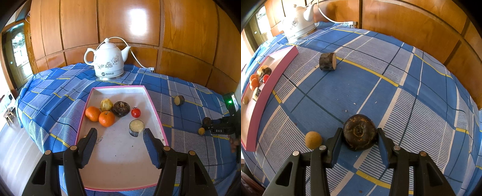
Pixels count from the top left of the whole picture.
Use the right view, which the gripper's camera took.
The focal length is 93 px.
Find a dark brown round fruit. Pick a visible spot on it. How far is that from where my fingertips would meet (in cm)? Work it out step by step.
Where the fingertips would meet: at (360, 130), depth: about 12.9 cm
Dark brown round fruit: at (360, 134), depth: about 10.2 cm
Forward = object depth - fingertip depth = 10.2 - 12.9 = -2.7 cm
Right of the fingertips: about -0.1 cm
Down from the fingertips: about -0.3 cm
Distance = sqrt(forward^2 + right^2 + down^2) = sqrt((-2.7)^2 + (-0.1)^2 + (-0.3)^2) = 2.7 cm
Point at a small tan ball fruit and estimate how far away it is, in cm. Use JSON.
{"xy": [313, 140], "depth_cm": 9.8}
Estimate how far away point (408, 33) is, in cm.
22.8
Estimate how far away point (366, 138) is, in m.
0.100
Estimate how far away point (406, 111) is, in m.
0.140
